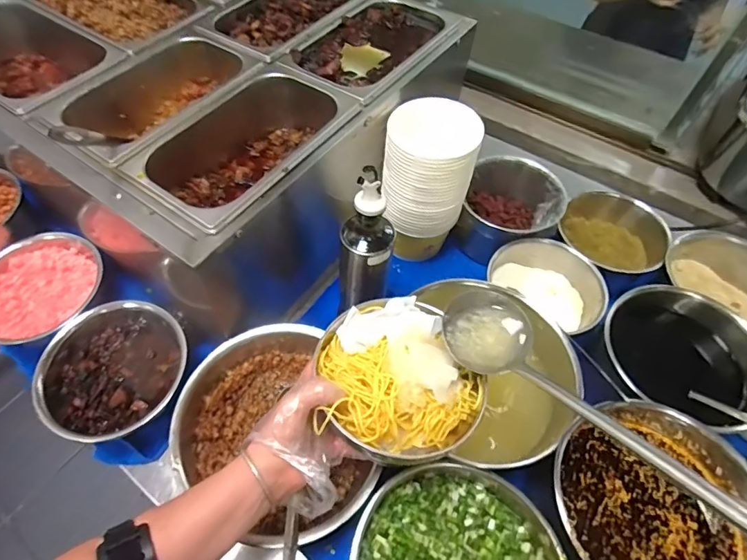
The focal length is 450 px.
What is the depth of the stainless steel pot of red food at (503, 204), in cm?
69.6
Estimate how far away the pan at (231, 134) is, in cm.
55.9
